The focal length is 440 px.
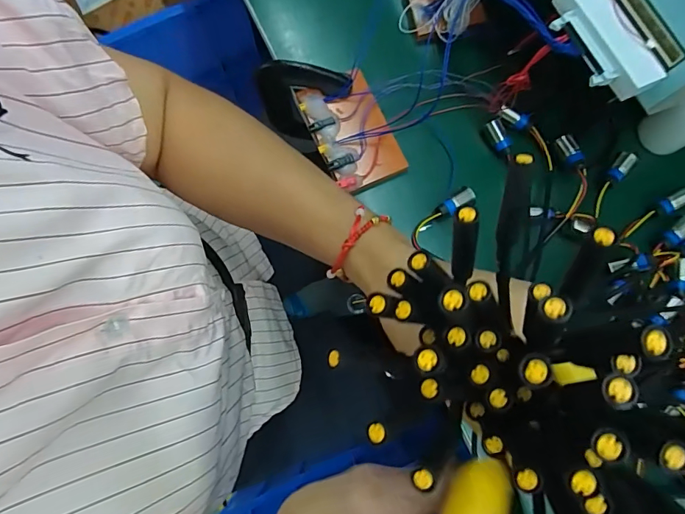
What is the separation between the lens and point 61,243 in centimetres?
19.6

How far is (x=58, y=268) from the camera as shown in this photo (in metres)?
0.193

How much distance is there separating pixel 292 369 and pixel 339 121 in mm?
286

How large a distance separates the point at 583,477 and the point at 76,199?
0.745ft

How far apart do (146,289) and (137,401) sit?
0.200 feet

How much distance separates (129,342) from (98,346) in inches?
0.66

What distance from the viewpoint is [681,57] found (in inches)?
12.71

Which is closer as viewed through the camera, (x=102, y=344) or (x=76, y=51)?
(x=102, y=344)

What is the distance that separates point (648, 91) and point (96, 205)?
0.397m

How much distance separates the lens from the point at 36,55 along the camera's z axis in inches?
8.72

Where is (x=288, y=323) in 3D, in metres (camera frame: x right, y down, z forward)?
(-0.068, 0.083, 0.539)

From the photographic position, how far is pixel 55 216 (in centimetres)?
19.6

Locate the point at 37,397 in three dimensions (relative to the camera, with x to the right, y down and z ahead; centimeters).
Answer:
(-13.2, 6.1, 18.5)

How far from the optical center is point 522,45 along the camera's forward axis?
16.89 inches

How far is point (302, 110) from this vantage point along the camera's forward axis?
0.435 meters

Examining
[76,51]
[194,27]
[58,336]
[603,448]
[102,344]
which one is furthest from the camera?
[194,27]

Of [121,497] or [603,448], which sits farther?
[121,497]

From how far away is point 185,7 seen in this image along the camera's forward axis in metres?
0.778

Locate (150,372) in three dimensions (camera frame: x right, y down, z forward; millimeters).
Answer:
(-108, 65, 242)

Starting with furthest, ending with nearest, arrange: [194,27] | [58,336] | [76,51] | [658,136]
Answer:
[194,27]
[658,136]
[76,51]
[58,336]

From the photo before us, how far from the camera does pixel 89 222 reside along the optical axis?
0.688ft

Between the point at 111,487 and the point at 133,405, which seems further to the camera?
the point at 133,405

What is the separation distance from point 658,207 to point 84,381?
1.607 feet
